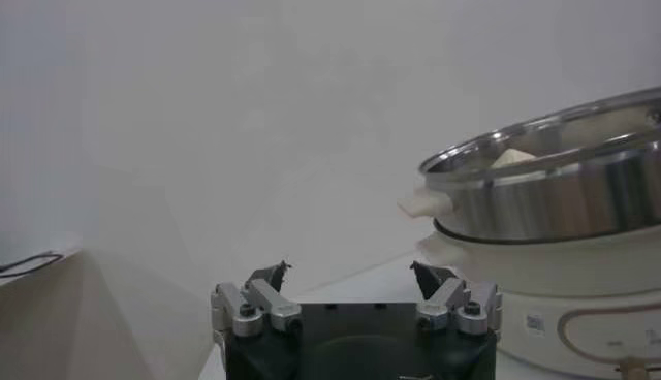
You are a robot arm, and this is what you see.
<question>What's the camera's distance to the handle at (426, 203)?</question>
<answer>33.4 centimetres</answer>
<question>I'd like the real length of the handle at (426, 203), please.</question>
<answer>5.4 centimetres</answer>
